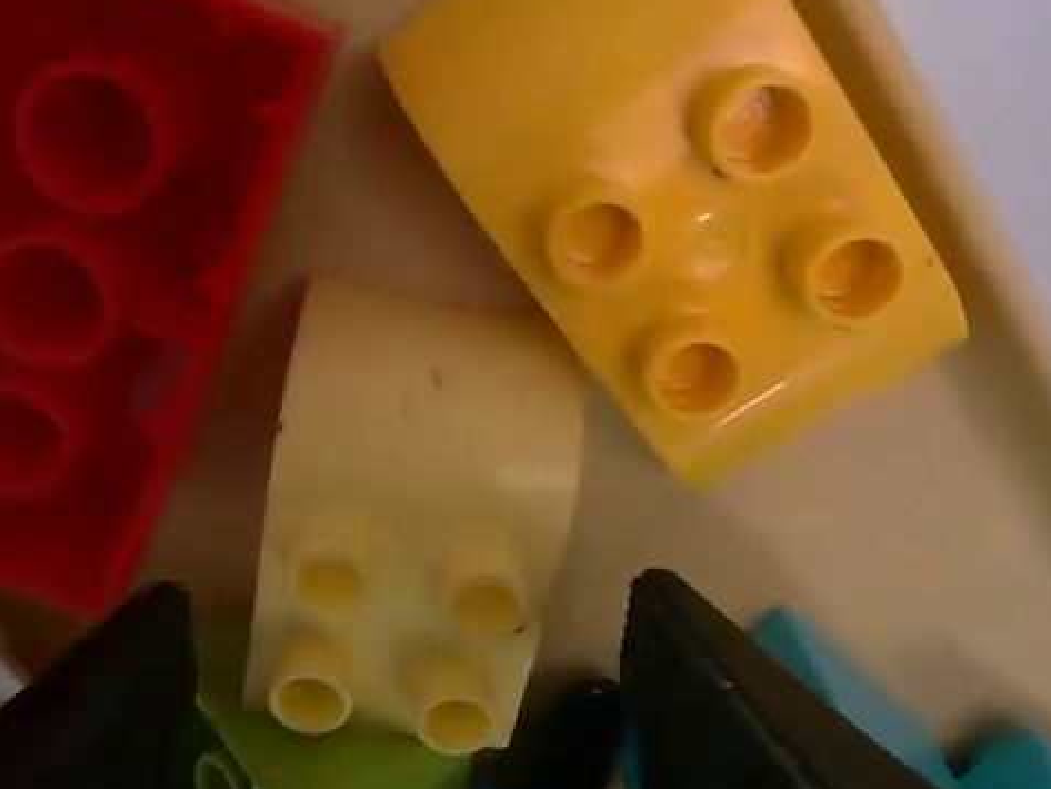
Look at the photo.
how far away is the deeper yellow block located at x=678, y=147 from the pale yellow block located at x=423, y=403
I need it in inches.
Just about 1.4 in.
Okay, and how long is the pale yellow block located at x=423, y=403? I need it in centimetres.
It measures roughly 5.0 cm.
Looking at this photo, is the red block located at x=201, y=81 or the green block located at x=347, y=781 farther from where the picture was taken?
The green block is deeper.
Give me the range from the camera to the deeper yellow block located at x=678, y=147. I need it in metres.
It's roughly 0.075 m from the lens.
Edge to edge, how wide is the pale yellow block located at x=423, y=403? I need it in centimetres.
Approximately 3.2 cm.
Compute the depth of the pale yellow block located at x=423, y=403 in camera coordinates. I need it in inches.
Maybe 3.6 in.
